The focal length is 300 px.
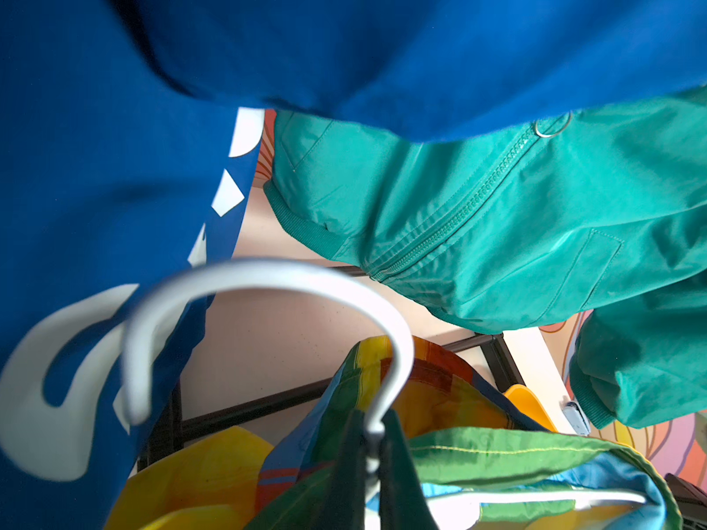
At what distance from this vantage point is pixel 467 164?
18.0 centimetres

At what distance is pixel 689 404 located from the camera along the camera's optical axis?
0.220 meters

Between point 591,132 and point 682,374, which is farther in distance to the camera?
point 682,374

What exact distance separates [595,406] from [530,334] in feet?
1.549

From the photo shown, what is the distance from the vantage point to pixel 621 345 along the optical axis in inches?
9.55

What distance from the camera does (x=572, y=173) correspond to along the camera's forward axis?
0.584ft

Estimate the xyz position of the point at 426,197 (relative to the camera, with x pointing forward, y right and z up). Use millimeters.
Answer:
(201, 51, 44)

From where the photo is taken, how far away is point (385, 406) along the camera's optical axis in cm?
8.8

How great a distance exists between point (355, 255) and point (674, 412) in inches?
11.41

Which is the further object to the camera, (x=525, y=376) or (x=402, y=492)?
(x=525, y=376)

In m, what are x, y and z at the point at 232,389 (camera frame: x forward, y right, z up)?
(0.370, -0.145, -0.141)

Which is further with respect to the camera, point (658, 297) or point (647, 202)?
point (658, 297)

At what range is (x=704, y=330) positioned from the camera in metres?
0.204

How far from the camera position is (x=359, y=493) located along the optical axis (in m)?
0.064

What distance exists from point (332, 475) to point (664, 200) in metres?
0.238

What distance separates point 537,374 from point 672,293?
510mm

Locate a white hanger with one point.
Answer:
(264, 284)

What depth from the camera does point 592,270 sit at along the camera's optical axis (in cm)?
21.2
